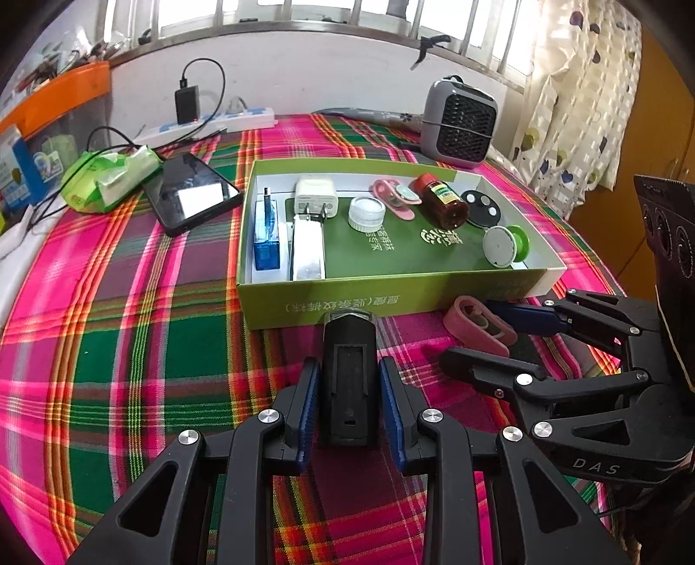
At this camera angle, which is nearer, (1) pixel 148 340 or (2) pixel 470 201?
(1) pixel 148 340

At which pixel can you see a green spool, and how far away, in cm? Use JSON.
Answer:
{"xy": [506, 245], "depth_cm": 18.2}

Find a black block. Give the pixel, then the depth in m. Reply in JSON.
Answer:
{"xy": [349, 373], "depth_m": 0.109}

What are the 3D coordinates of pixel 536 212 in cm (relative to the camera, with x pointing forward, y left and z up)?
(31.3, -28.3, 12.4)

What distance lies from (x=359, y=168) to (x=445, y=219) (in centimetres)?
8.9

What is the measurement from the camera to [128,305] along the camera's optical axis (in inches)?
5.21

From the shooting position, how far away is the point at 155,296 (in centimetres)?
14.0

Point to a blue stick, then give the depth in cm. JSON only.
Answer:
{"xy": [266, 234], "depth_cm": 15.3}

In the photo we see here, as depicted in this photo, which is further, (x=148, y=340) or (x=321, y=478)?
(x=148, y=340)

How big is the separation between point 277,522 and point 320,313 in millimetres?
104

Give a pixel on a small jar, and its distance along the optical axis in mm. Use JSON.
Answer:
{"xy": [367, 213], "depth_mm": 190}

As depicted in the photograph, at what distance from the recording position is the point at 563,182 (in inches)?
24.49

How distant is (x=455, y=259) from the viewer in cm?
19.8

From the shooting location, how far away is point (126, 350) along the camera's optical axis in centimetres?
11.4

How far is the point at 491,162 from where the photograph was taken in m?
0.439

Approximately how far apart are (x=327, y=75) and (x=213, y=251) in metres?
0.491

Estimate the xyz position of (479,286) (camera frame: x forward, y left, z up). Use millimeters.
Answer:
(149, -81, 6)

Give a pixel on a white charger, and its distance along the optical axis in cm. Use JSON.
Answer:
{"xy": [316, 197], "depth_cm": 18.8}

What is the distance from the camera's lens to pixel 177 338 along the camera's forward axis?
0.126 metres

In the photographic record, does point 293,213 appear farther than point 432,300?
Yes

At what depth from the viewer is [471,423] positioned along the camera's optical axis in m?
0.118

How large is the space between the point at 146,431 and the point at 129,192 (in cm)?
24.7

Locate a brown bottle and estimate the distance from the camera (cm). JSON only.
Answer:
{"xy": [441, 200], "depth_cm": 20.6}
